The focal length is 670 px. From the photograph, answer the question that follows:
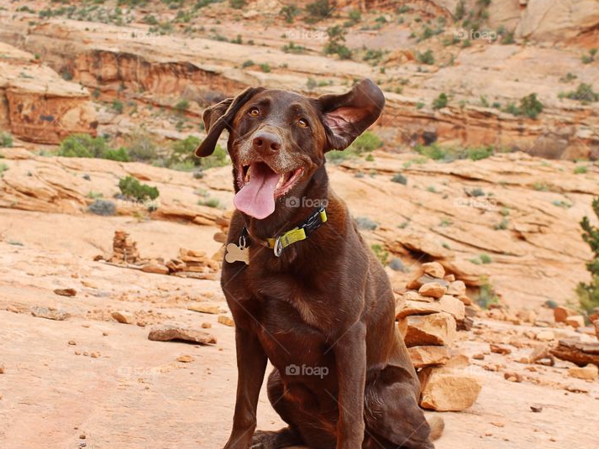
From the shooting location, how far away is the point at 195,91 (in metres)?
60.6

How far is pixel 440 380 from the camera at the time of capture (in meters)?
5.64

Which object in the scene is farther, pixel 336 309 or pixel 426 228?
pixel 426 228

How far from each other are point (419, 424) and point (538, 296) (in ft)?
64.6

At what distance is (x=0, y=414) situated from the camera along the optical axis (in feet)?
13.0

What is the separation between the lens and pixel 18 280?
10046 millimetres

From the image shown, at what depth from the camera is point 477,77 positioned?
5866 centimetres

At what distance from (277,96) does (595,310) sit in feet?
48.5

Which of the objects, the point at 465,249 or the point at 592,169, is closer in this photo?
the point at 465,249

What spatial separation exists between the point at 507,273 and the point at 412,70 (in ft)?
134

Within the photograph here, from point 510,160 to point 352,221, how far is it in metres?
33.2

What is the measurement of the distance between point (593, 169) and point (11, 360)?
35.5 meters

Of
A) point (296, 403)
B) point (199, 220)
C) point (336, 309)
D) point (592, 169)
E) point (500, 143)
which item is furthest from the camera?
point (500, 143)

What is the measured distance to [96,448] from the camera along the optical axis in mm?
3596

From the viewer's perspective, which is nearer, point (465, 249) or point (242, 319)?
point (242, 319)

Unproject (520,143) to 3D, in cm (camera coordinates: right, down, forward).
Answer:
(1673, -611, 5092)

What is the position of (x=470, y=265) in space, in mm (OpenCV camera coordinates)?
(5667, 1368, 22326)

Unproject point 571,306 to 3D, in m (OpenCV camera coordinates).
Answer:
(7.92, 2.40, 19.59)

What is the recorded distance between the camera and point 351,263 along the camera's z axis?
3.32 metres

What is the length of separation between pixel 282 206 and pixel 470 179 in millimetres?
28375

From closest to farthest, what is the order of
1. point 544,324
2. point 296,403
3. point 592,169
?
point 296,403
point 544,324
point 592,169

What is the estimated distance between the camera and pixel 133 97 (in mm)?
62215

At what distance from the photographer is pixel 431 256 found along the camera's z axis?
67.1 ft
